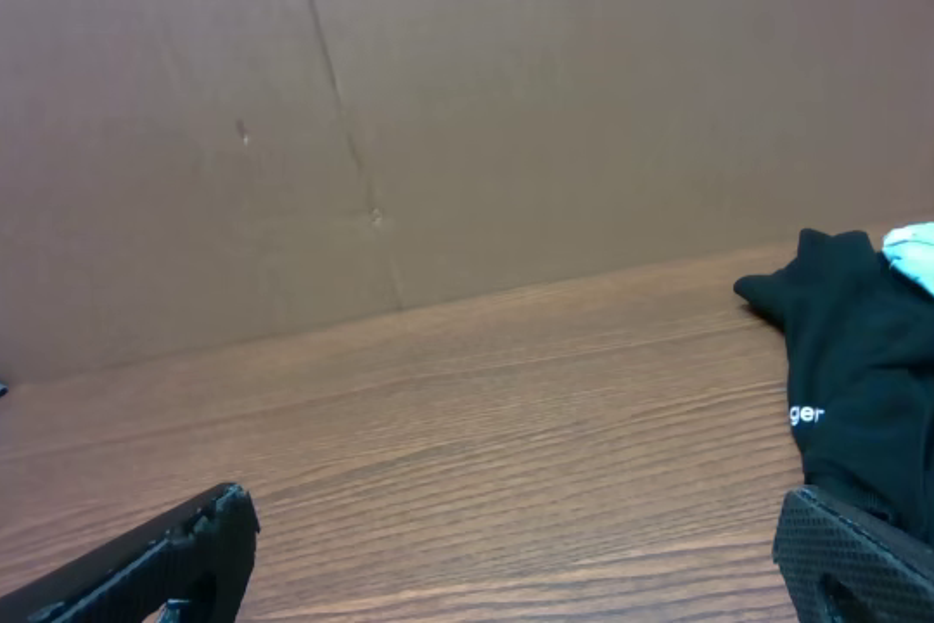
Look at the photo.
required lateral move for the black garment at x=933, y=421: Right.
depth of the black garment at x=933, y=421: 31.5 cm.
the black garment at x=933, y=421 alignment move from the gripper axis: 23.5 cm to the right, then 11.7 cm down.
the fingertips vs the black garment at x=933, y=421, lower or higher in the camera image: Lower.
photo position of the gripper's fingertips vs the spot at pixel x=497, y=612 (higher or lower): Higher.
